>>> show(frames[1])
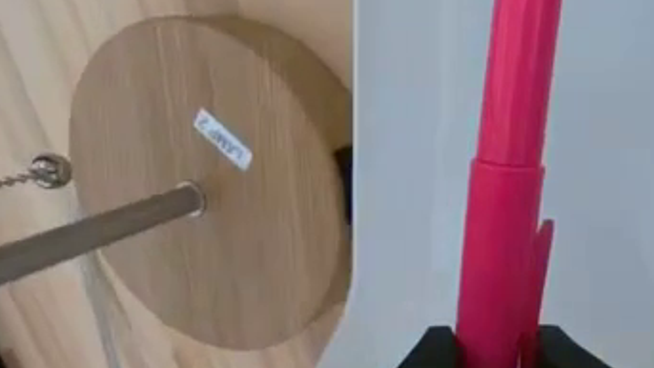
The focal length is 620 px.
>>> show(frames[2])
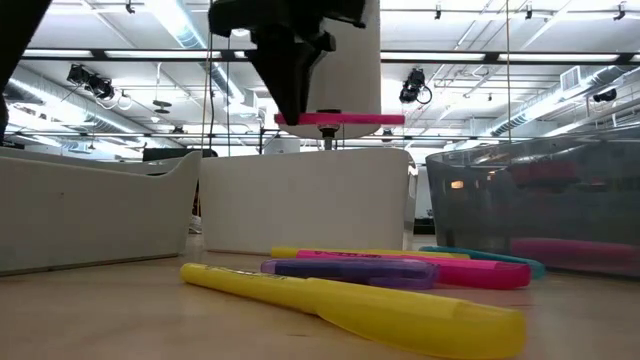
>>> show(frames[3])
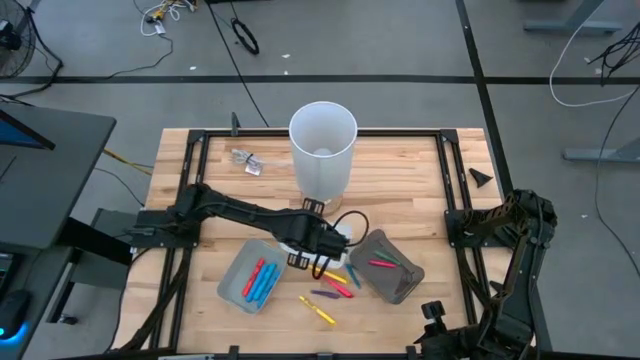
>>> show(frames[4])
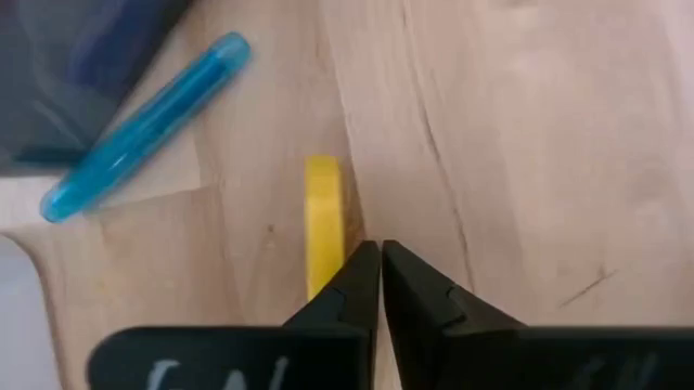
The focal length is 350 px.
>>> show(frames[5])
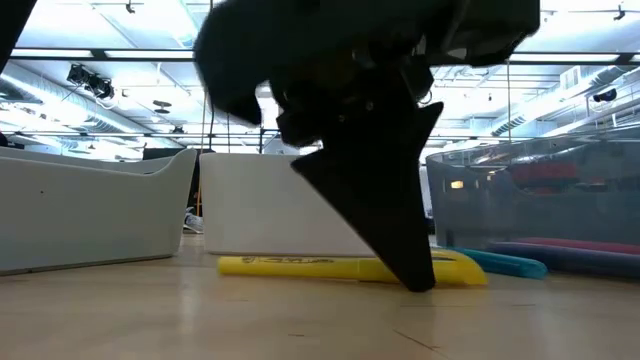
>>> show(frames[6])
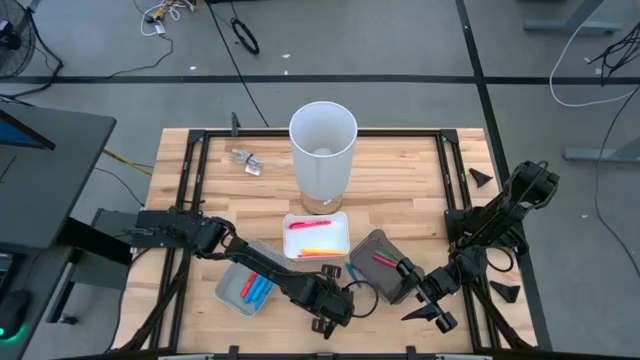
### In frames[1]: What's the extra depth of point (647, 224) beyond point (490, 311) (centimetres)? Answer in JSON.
{"estimate_cm": 10.9}

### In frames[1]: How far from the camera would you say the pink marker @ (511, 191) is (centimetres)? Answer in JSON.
{"estimate_cm": 8.9}

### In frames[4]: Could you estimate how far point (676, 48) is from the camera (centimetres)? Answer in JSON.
{"estimate_cm": 10.6}

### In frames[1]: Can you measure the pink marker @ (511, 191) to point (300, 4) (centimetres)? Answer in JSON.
{"estimate_cm": 18.6}

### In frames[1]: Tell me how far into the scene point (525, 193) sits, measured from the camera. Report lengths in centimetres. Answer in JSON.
{"estimate_cm": 9.0}

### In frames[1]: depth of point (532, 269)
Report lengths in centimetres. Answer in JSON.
{"estimate_cm": 9.3}

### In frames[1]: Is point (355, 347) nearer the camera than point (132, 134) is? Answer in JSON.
{"estimate": true}

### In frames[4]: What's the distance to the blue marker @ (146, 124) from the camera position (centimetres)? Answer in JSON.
{"estimate_cm": 11.6}

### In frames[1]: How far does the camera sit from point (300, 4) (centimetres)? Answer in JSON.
{"estimate_cm": 25.7}

